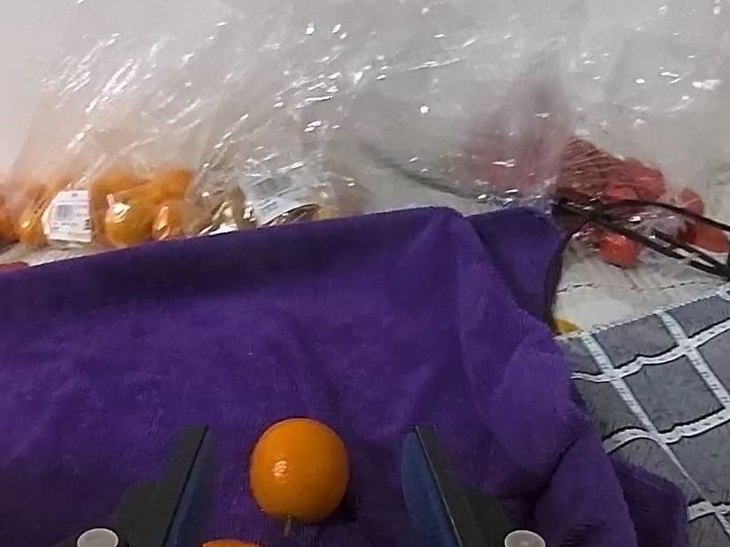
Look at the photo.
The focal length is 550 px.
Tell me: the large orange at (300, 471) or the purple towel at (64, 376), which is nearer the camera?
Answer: the large orange
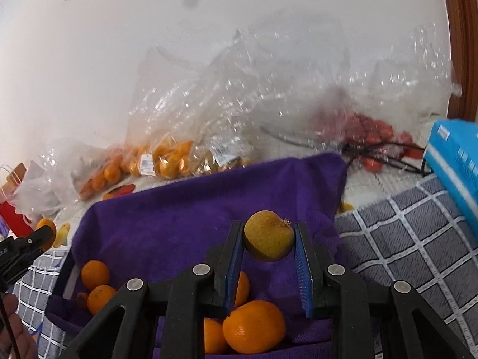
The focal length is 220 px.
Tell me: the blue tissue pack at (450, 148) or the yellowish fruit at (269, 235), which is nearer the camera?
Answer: the yellowish fruit
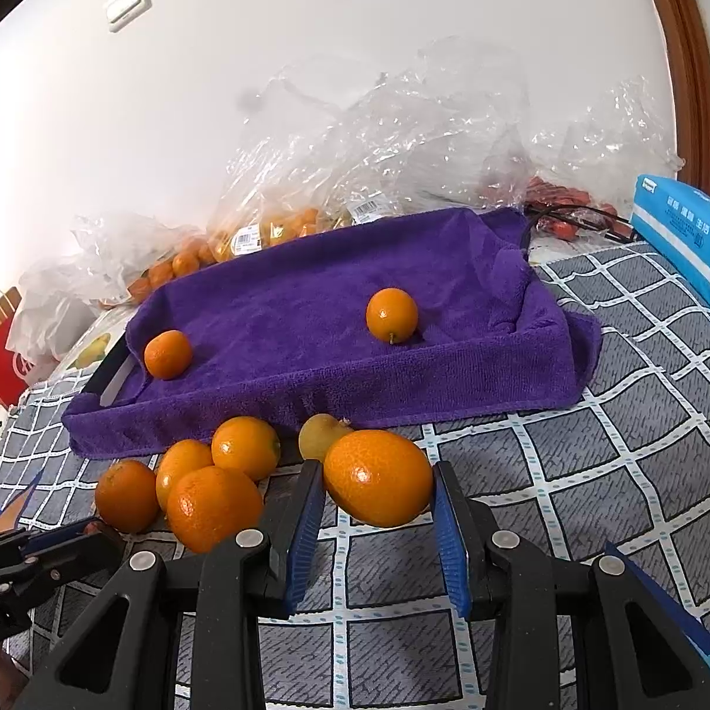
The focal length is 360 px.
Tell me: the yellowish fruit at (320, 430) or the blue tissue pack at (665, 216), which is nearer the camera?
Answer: the yellowish fruit
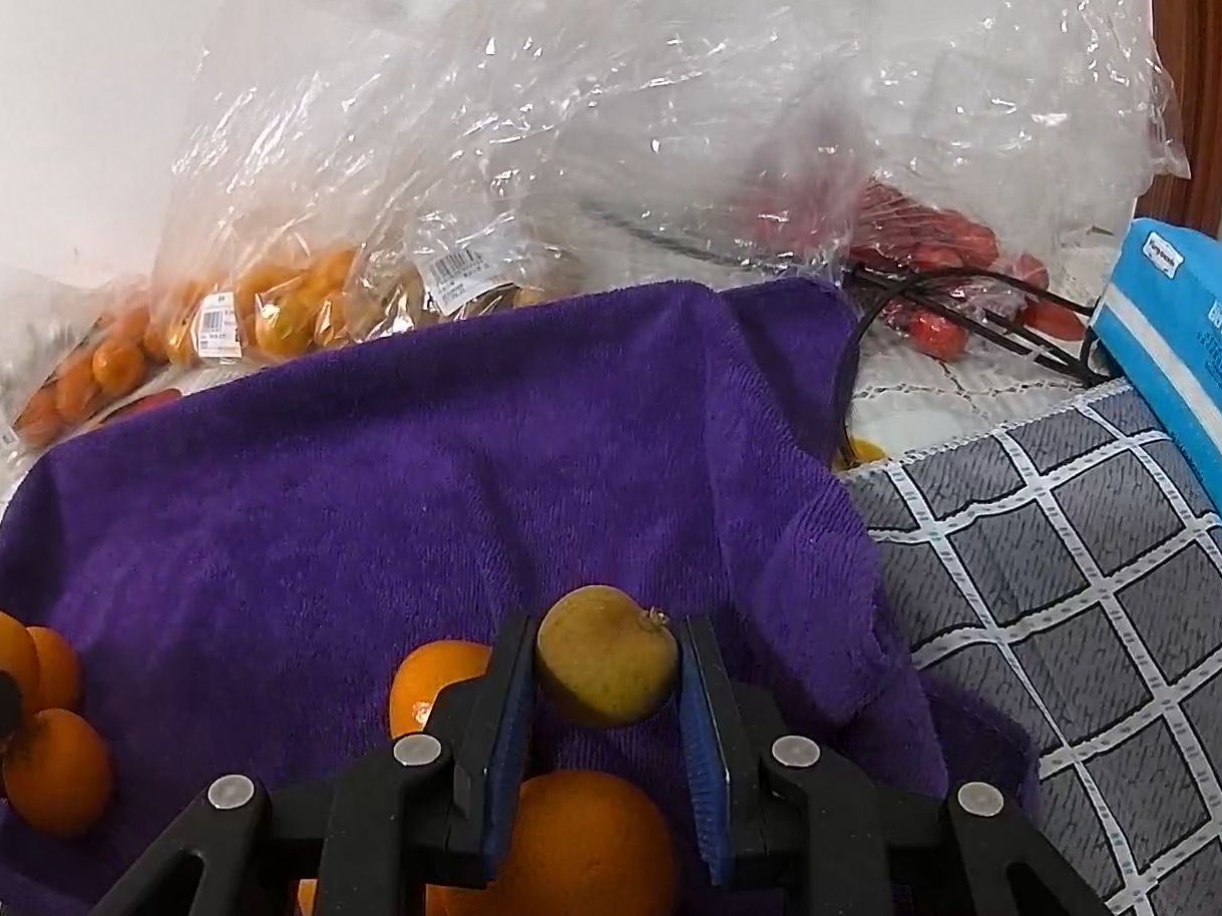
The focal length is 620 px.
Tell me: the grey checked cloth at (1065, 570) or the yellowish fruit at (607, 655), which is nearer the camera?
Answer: the yellowish fruit
